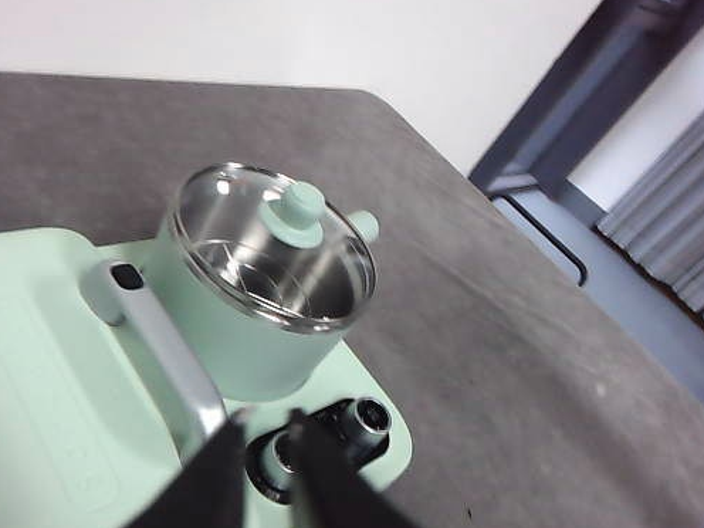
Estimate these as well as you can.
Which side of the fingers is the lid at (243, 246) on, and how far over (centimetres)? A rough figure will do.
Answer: 2 centimetres left
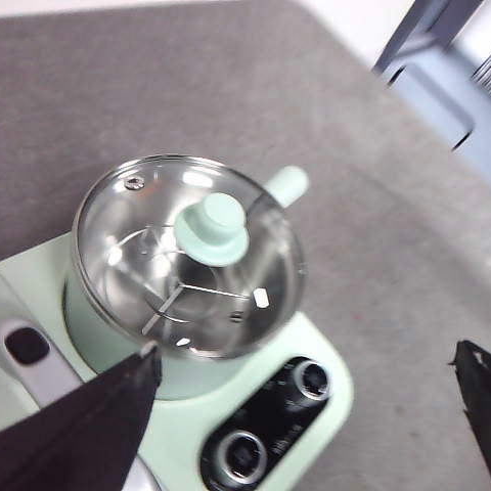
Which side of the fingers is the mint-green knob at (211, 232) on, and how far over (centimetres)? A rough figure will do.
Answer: 6 centimetres left
